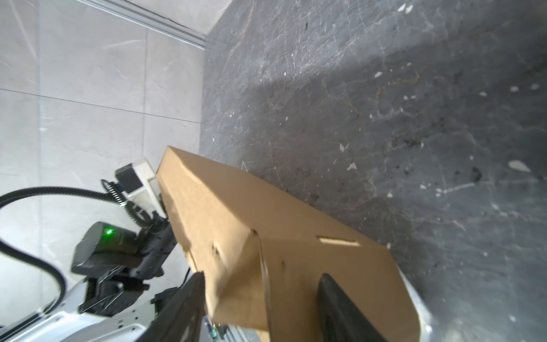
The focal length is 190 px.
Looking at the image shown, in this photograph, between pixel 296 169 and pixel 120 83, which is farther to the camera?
pixel 120 83

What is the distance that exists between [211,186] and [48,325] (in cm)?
39.6

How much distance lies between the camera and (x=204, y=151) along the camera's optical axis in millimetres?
649

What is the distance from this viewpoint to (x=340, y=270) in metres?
0.114

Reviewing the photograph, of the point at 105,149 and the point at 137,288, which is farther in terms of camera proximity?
the point at 105,149

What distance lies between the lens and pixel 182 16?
0.611m

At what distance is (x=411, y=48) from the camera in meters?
0.180

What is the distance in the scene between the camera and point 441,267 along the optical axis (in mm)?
161

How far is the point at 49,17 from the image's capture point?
493mm

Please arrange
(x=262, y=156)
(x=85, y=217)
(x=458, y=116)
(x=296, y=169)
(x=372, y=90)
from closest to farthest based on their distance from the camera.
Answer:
(x=458, y=116) < (x=372, y=90) < (x=296, y=169) < (x=262, y=156) < (x=85, y=217)

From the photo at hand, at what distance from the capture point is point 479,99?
0.485 feet

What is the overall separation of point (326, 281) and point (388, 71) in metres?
0.195

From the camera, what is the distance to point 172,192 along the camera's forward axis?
19.4 centimetres

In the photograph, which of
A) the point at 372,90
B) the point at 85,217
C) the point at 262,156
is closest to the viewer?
the point at 372,90

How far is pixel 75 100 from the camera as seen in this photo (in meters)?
0.540

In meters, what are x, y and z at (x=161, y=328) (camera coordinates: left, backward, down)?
(0.036, -0.059, 0.047)

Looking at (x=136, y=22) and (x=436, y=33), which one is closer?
(x=436, y=33)

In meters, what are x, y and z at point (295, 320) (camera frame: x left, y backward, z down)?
(-0.009, -0.079, 0.057)

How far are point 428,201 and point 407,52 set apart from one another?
0.124m

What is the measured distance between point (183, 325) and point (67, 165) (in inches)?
29.97

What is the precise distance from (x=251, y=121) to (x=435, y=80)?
0.296 m

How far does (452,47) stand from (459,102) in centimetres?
4.1

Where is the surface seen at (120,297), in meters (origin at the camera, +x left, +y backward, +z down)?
(0.245, -0.294, 0.191)
